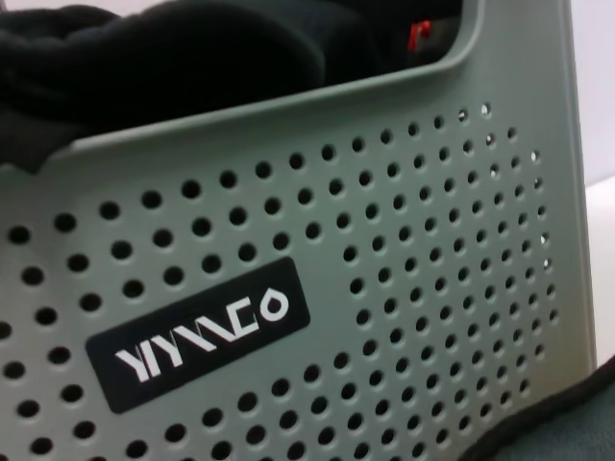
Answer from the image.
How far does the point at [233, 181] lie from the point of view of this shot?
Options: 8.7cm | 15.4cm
15.4cm
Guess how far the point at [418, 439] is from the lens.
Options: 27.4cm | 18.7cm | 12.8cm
18.7cm
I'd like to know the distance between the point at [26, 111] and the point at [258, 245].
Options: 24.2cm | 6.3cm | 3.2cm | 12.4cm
6.3cm
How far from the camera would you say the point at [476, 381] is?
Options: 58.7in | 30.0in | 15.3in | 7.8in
7.8in
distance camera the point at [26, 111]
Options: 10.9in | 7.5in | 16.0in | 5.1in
5.1in
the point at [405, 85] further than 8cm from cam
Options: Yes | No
Yes
